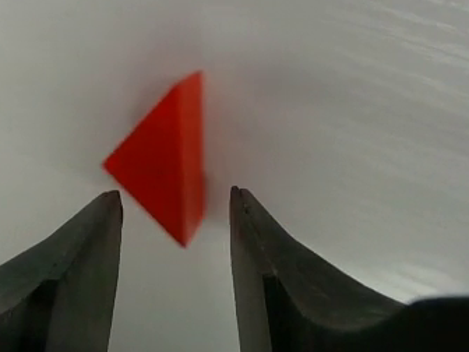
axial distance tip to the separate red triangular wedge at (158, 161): 1.8 cm.
